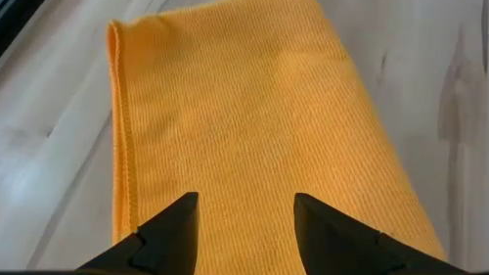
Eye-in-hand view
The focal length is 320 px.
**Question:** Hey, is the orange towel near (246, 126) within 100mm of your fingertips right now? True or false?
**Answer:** true

